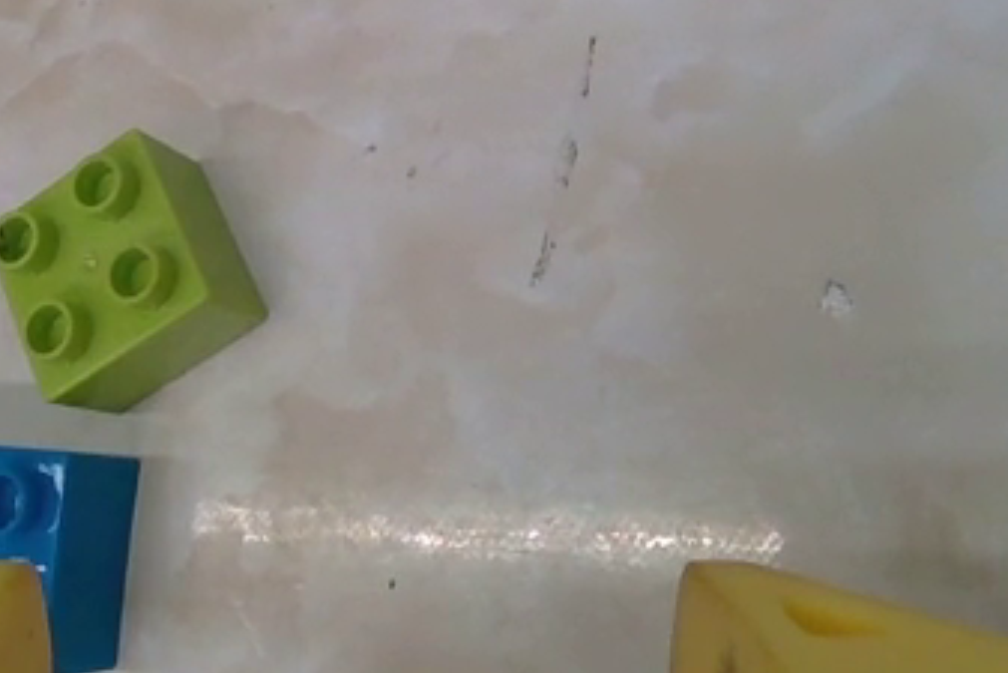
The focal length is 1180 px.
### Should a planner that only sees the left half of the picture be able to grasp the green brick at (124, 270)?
yes

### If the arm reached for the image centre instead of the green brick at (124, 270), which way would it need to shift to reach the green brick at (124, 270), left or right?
left

